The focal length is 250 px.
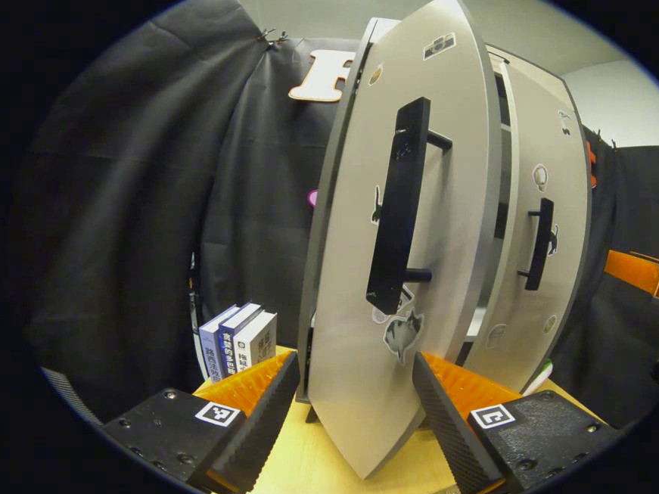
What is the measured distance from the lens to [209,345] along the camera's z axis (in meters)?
0.386

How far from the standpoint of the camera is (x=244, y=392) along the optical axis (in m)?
0.088

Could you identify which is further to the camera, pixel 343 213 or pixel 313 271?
pixel 313 271

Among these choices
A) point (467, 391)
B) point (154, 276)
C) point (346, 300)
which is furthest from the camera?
point (154, 276)

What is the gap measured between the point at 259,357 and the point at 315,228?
13.33 inches

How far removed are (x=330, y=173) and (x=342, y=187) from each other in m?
0.035

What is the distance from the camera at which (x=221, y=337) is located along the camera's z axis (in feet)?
1.295

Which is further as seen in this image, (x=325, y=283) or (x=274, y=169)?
(x=274, y=169)

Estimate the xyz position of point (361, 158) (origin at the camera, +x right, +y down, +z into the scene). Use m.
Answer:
(0.034, -0.116, 0.260)

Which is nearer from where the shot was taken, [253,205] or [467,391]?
[467,391]

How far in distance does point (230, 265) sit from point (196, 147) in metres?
0.399

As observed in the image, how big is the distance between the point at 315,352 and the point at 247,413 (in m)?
0.284

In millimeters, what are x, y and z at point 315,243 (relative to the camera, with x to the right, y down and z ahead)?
(-19, -5, 327)

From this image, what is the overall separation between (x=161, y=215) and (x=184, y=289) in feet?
0.803

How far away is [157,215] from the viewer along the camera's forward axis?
1.506 feet

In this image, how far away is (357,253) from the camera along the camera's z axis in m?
0.242

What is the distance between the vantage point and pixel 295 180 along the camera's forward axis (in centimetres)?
68.5

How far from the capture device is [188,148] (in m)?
0.498

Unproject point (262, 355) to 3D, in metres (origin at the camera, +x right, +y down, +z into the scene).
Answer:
(-0.152, 0.264, 0.467)

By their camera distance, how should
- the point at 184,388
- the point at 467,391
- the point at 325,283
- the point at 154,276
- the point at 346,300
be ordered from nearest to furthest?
the point at 467,391 < the point at 346,300 < the point at 325,283 < the point at 154,276 < the point at 184,388

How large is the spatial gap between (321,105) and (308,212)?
1.268ft

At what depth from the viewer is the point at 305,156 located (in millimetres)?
672

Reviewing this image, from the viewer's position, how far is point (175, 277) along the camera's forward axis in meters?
0.541
